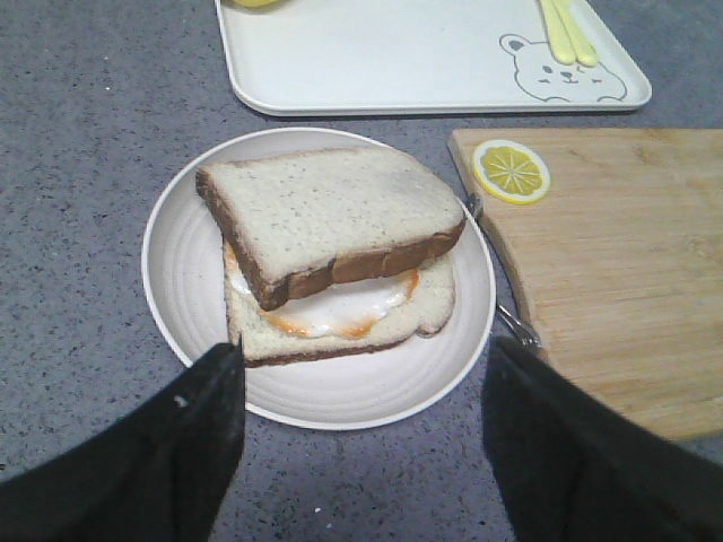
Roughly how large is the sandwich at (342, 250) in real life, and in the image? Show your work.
Physical size: about 13.1 cm
Endpoints: (223, 266), (459, 236)
Apparent size = sqrt((459 - 223)^2 + (266 - 236)^2) = 238 px
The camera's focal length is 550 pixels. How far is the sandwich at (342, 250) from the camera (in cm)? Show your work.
Distance = focal length * physical size / apparent size = 550 * 13.1 / 238 = 30.3 cm
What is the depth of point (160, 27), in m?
0.437
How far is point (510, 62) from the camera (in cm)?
50.7
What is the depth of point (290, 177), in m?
0.322
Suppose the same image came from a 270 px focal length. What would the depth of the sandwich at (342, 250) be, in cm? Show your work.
Distance = focal length * physical size / apparent size = 270 * 13.1 / 238 = 14.9 cm
